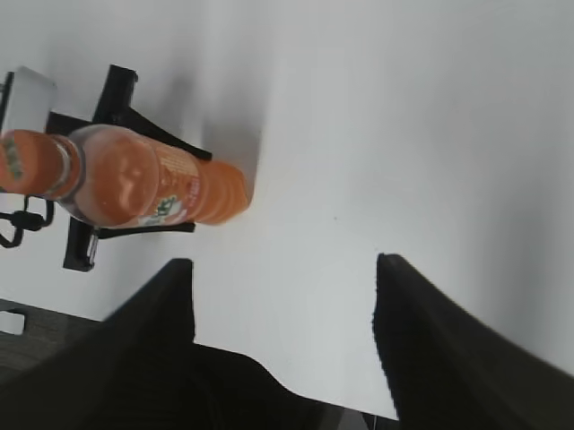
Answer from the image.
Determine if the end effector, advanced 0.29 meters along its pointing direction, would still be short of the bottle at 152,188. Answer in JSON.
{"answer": false}
